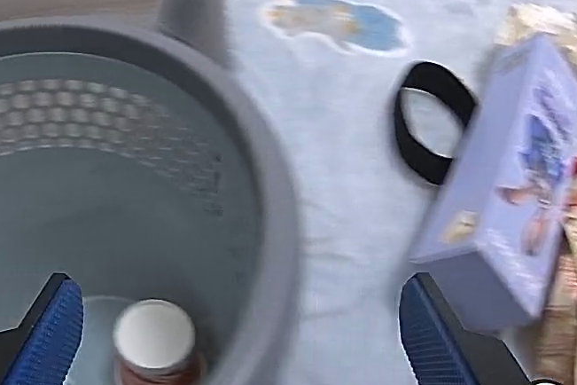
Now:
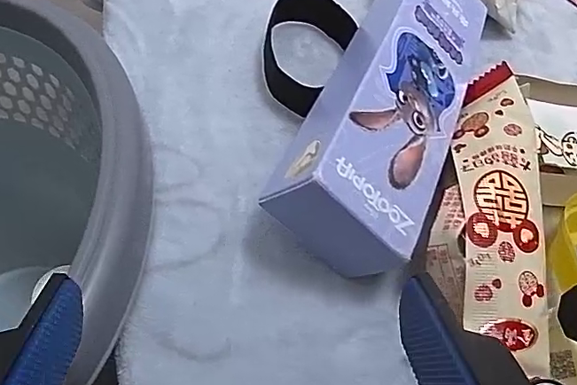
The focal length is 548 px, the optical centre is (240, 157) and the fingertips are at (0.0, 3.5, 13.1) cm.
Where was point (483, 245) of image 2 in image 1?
out of view
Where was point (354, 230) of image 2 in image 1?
[497, 292]
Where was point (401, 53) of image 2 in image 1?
[529, 134]
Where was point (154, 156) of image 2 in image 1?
[298, 210]
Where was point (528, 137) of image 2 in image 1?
out of view
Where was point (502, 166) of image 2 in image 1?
out of view
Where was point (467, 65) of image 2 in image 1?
[572, 144]
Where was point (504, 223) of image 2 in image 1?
out of view
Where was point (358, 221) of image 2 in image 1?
[503, 285]
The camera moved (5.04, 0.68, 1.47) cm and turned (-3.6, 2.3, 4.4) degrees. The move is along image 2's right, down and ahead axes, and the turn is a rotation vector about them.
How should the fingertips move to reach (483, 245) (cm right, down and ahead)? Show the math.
Same point in image 1: out of view, so can't triangulate
Depth: about 15.7 cm
Right of the camera: about 7.6 cm
Down from the camera: about 2.7 cm
From the fingertips = (right, down, depth) - fingertips = (7.6, 2.7, 15.7) - (0.0, 3.5, 13.1) = (7.6, -0.8, 2.6) cm
Is that point where the fingertips would close? no
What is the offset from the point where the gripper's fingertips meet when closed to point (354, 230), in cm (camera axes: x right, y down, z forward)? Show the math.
Same point in image 1: (497, 292)
Lens distortion: too large to triangulate
Depth: about 16.2 cm
Right of the camera = (x - centre x) * depth / focal length = (354 - 240) * 16.2 / 548 = 3.4 cm
Down from the camera = (y - centre y) * depth / focal length = (230 - 157) * 16.2 / 548 = 2.2 cm
From the fingertips = (right, down, depth) - fingertips = (3.4, 2.2, 16.2) - (0.0, 3.5, 13.1) = (3.4, -1.3, 3.1) cm
Is that point where the fingertips would close? no
